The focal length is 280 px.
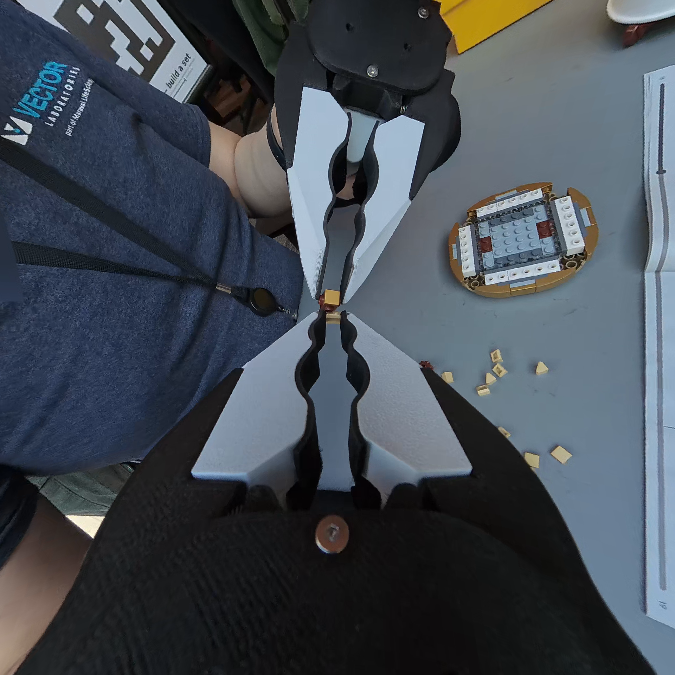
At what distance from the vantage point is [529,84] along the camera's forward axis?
298 mm

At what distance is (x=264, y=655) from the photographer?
0.125 feet

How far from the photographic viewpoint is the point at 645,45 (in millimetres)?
248

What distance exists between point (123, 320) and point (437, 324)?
26.5 centimetres

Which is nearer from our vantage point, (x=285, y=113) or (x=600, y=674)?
(x=600, y=674)

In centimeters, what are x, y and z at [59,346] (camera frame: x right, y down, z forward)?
(-20.1, 0.6, 20.5)

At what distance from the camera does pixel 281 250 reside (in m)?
0.376

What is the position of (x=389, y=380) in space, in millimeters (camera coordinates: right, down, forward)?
(17, 14, 90)

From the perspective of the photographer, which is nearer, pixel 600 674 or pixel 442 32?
pixel 600 674

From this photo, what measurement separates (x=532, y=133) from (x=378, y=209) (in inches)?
9.84

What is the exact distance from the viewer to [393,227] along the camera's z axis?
150mm

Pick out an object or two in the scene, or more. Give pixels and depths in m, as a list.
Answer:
- instruction booklet [661,328]: 0.177 m
- grey table [547,146]: 0.262 m
- oval partly built model [522,239]: 0.226 m
- brown brick [321,300]: 0.149 m

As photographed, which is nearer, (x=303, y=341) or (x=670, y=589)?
(x=303, y=341)

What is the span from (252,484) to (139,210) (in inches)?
11.26

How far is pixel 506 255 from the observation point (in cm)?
22.9

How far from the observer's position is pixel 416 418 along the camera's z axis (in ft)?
0.253

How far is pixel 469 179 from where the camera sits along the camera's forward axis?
0.964 ft

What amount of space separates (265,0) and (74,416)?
3.690 feet
